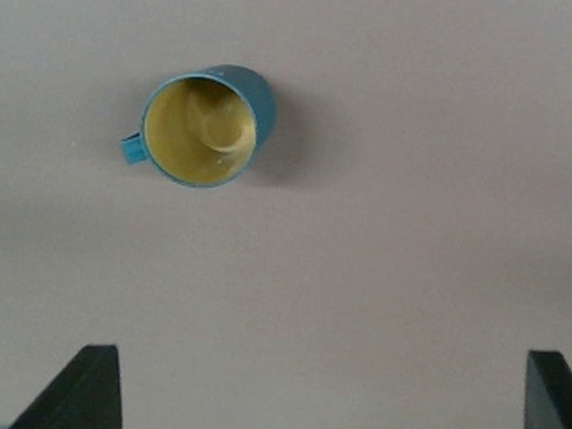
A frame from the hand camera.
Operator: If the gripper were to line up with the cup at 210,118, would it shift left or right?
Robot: Left.
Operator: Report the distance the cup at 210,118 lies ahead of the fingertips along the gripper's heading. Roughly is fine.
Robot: 42 centimeters.
